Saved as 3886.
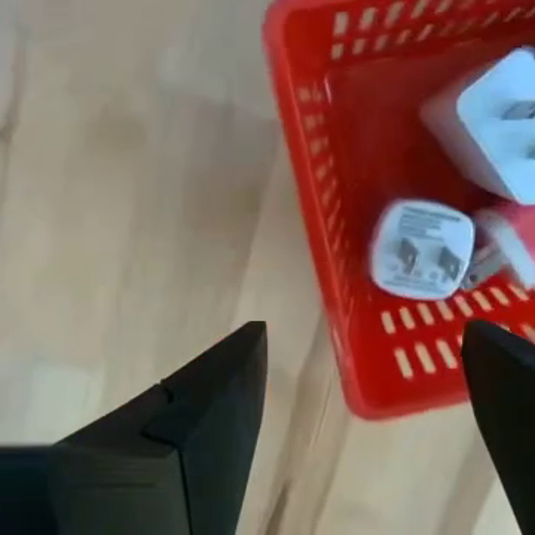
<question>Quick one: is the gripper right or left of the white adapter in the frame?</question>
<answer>left</answer>
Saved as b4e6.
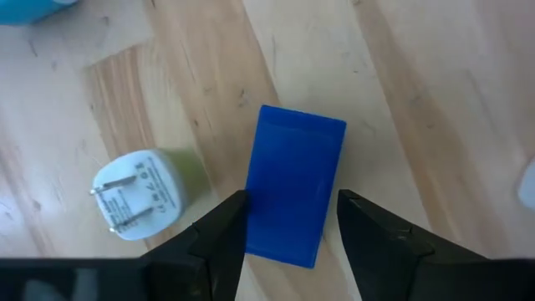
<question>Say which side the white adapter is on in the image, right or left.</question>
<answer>left</answer>
